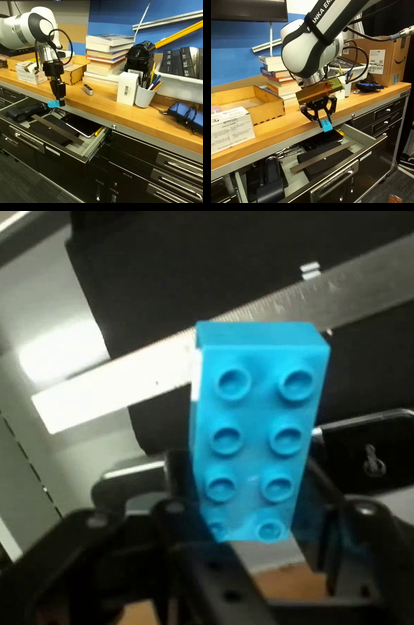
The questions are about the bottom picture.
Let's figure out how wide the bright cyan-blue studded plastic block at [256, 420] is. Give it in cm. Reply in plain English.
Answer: Somewhere near 3.5 cm.
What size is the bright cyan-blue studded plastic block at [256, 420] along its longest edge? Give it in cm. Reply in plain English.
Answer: I make the bright cyan-blue studded plastic block at [256, 420] about 6.6 cm.
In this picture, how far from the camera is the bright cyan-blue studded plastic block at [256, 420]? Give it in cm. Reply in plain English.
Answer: It's roughly 14.4 cm from the lens.
